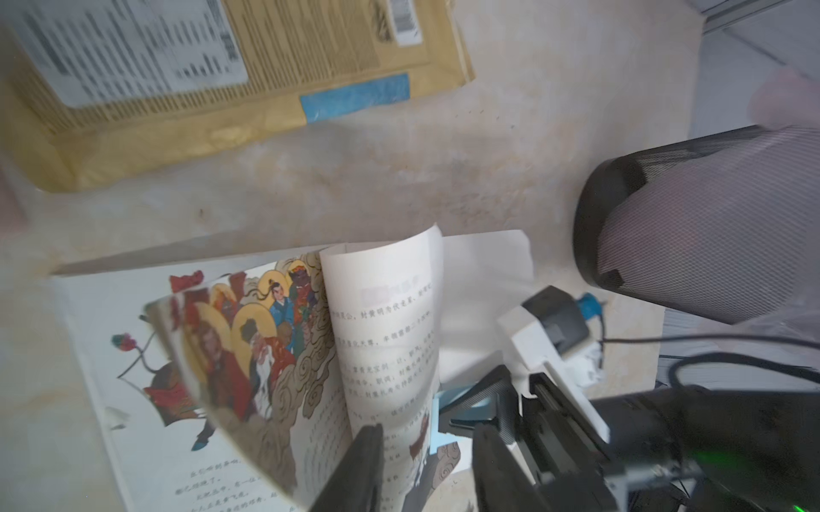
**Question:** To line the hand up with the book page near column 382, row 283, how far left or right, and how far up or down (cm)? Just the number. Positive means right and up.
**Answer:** [-2.0, +0.1]

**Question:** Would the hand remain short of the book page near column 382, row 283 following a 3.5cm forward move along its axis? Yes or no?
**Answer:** yes

